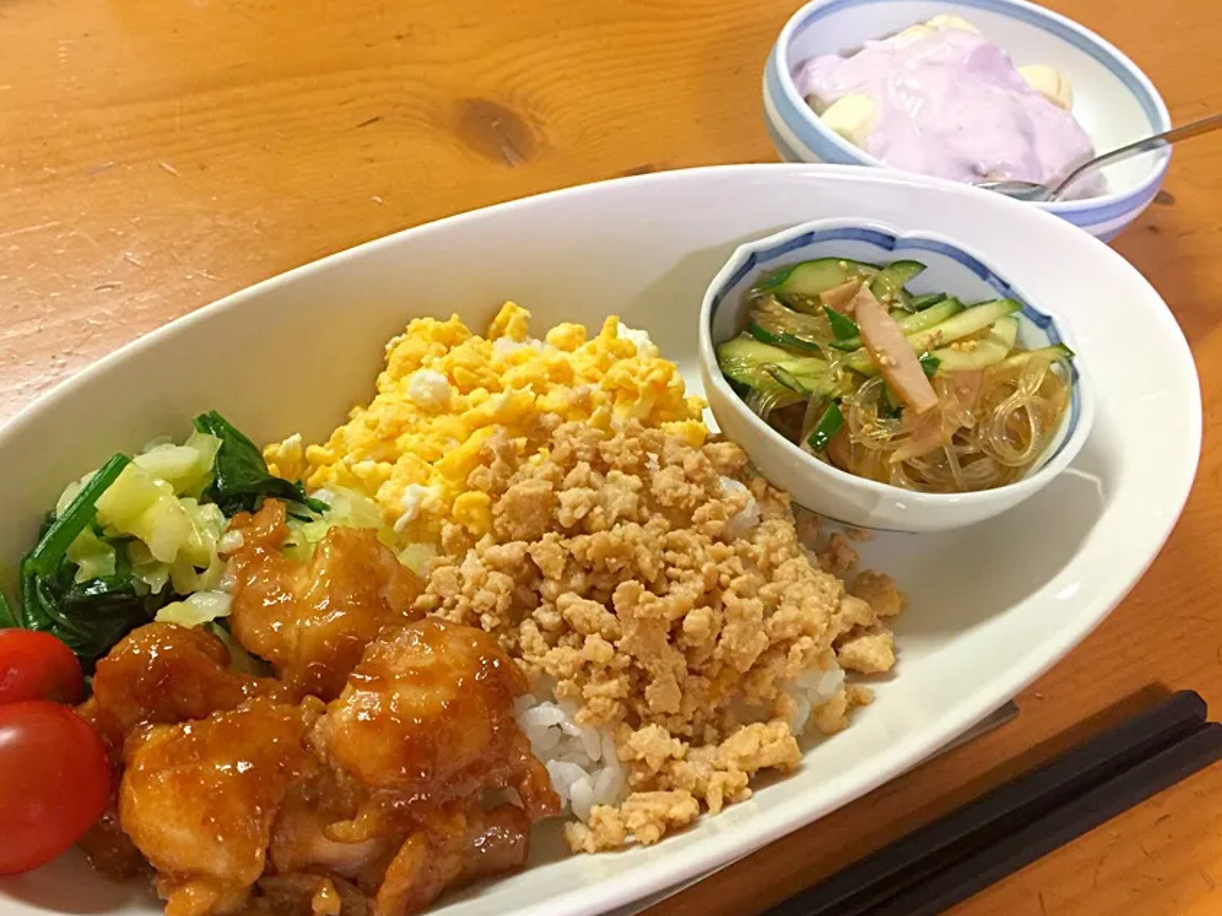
Query: the white ceramic bowl @ (935, 279), width
(Unit: inches) A rough figure will do.
Result: 4in
Query: What is the real-world size of the scrambled egg at its longest, in inches? A rough figure will do.
Result: 4in
Query: How far away does the scrambled egg sit from the point where this was shot, in inches? A rough figure will do.
Result: 12in
Query: Which is farther out, the white ceramic bowl @ (935, 279) or the cherry tomato @ (19, 786)?
Result: the white ceramic bowl
